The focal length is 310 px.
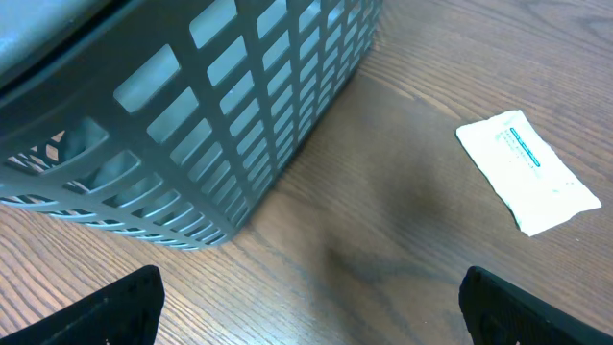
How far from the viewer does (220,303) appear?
0.966ft

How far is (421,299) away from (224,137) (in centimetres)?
23.2

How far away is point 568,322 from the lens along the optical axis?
6.0 centimetres

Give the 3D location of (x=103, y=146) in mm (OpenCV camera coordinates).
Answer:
(-74, -9, 113)

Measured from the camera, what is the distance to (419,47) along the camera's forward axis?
0.42m

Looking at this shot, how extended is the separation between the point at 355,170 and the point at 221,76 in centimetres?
22.2

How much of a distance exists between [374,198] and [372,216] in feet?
0.07

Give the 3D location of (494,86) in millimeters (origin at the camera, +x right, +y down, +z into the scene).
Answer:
(237, -108, 389)

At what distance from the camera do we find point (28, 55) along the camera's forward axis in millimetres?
74

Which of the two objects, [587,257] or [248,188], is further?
[587,257]

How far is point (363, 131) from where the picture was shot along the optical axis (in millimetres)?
369

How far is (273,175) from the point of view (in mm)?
302

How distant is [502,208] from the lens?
1.046 ft

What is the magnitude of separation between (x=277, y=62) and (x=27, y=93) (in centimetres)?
12.7

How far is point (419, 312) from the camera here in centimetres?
28.1

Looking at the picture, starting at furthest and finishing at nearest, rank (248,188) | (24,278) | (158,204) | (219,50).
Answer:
(24,278) > (248,188) > (158,204) > (219,50)

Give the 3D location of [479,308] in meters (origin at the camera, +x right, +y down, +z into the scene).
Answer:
(0.046, 0.037, 0.082)

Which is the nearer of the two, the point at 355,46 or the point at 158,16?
the point at 158,16

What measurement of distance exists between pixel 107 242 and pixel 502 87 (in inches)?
19.42

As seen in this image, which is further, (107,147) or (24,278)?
(24,278)

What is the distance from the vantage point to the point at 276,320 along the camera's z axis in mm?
285

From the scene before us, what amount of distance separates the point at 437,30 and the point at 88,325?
1.632 feet

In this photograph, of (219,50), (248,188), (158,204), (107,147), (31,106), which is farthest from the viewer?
(248,188)
